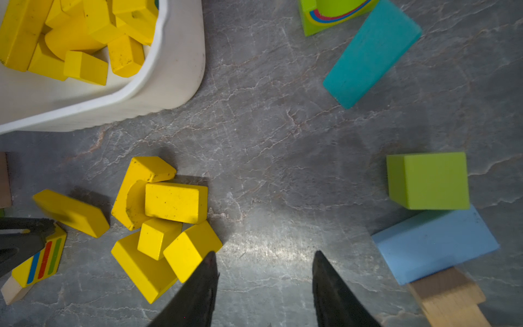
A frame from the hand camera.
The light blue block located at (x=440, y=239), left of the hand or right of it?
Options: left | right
right
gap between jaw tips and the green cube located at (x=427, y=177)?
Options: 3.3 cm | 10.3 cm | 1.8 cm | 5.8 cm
10.3 cm
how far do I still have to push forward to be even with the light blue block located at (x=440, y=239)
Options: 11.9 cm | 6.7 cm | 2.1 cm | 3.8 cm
2.1 cm
